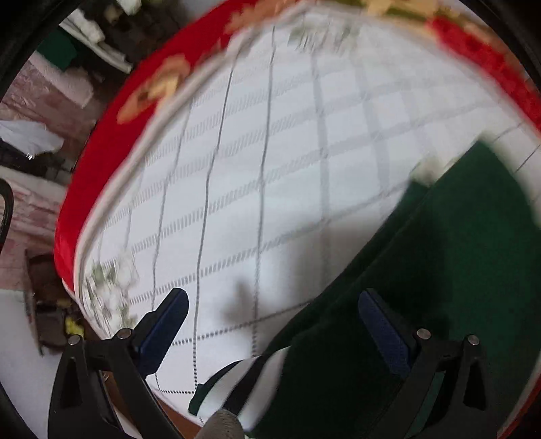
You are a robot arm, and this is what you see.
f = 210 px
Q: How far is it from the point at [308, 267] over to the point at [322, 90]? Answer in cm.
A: ~17.3 cm.
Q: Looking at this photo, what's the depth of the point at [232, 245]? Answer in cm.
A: ~15.3 cm.
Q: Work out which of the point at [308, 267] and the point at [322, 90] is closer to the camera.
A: The point at [308, 267].
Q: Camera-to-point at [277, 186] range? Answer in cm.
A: ~15.5 cm.
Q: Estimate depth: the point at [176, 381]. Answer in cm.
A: ~14.2 cm.
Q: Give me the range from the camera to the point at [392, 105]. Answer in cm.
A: ~14.7 cm.
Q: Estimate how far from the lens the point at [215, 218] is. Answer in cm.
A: ~16.1 cm.
